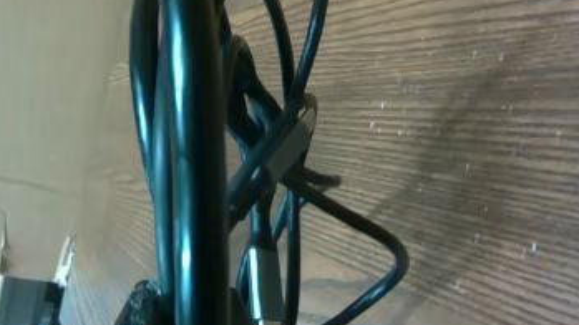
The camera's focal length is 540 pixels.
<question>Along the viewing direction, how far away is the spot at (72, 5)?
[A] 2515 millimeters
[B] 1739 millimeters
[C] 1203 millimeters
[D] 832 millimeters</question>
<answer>D</answer>
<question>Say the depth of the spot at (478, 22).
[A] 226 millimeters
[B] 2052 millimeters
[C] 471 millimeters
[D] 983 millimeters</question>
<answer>A</answer>
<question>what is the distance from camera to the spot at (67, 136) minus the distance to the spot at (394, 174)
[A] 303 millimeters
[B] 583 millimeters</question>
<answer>B</answer>
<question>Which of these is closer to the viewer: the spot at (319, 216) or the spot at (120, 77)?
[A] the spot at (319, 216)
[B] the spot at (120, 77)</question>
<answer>A</answer>
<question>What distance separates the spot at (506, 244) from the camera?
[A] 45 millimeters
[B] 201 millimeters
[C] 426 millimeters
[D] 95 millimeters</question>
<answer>B</answer>
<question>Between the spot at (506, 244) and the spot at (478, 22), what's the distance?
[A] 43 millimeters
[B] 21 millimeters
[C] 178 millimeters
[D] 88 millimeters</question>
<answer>D</answer>
